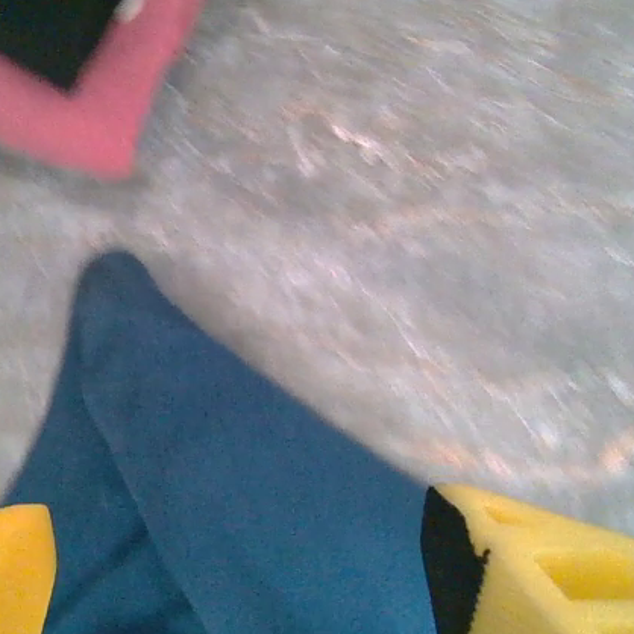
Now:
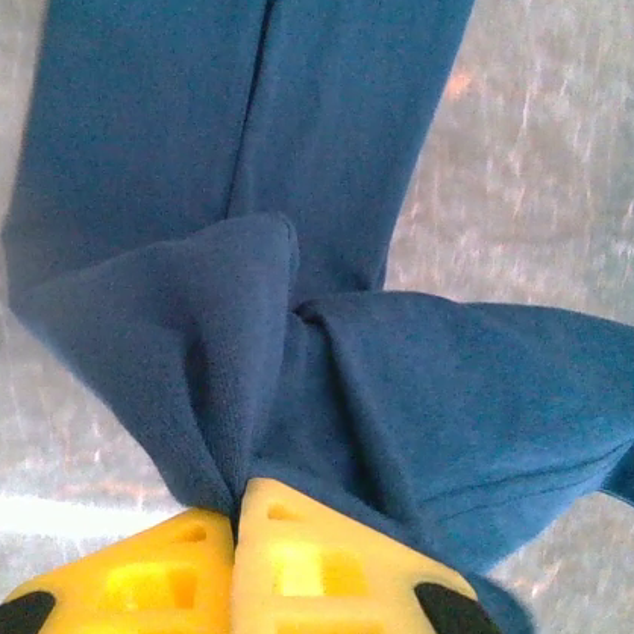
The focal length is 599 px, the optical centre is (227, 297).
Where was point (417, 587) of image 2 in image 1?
on the gripper
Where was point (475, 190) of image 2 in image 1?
out of view
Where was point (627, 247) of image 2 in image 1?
out of view
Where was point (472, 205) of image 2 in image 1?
out of view
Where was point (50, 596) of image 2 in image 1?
on the gripper
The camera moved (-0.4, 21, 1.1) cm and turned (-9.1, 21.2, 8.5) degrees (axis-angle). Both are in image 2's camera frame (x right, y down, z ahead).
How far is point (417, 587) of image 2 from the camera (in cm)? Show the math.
Same point in image 1: it moves with the camera, so can't triangulate
Depth ≈ 6.2 cm
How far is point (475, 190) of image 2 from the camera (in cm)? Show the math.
Same point in image 1: out of view, so can't triangulate
Depth ≈ 34.4 cm
